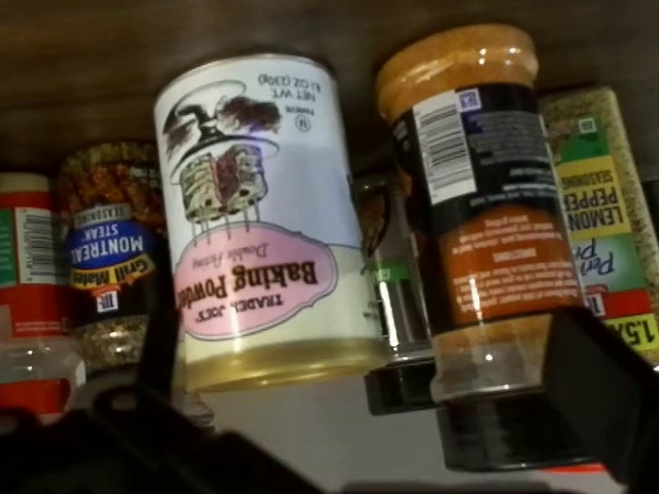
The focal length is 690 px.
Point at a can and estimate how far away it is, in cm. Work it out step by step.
Location: (271, 214)
Edges: (237, 57), (285, 384)
Size in the image = sqrt((285 - 237)**2 + (384 - 57)**2) = 331 px
Physical size ~ 10.1 cm
Distance from the camera = focal length * physical size / size in the image = 690 * 10.1 / 331 = 21.1 cm
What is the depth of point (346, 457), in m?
0.516
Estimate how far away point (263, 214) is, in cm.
20.5
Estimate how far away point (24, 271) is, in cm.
26.9
